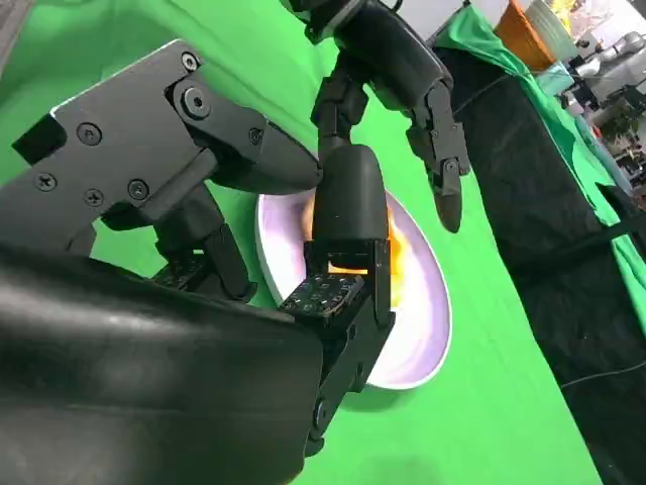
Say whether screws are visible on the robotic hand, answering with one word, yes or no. Yes
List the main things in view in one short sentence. A black robotic hand, a pale dish with something orange in it, a green cloth, and assorted clutter in the background.
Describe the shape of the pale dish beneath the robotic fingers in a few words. Round, with a raised rim
Measure the straight-line distance from the spot at [196, 213] to the spot at [354, 117]. I need it in centimetres. Just the number. 18.5
